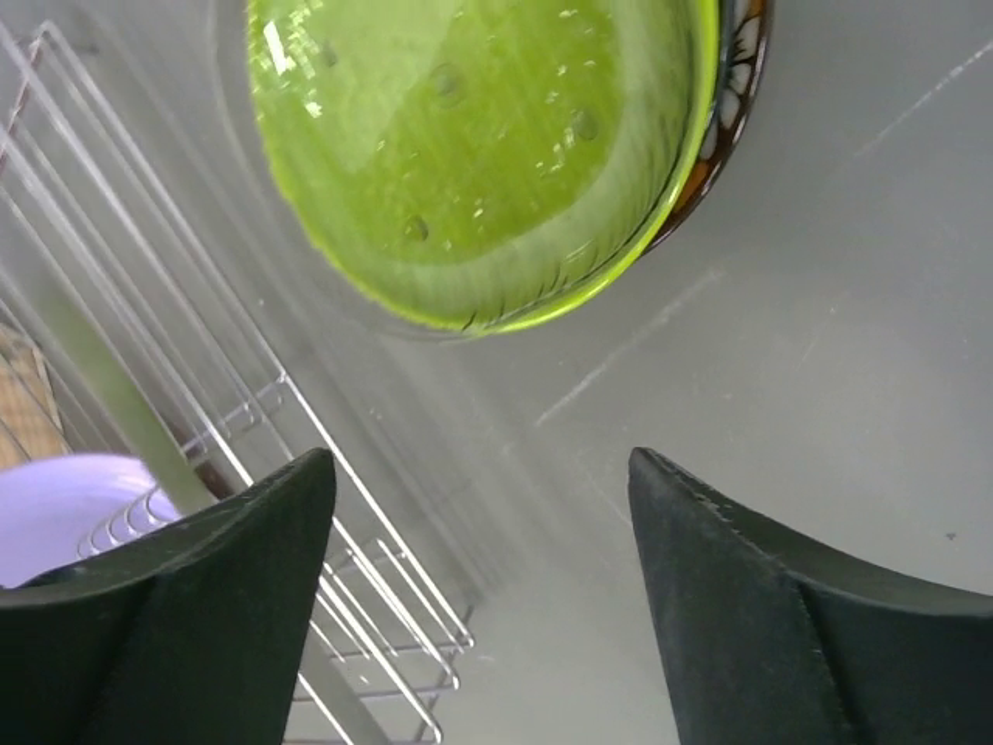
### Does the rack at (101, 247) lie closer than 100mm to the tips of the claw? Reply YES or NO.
NO

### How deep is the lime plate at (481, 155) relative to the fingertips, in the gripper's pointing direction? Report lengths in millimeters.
The lime plate at (481, 155) is 93mm ahead.

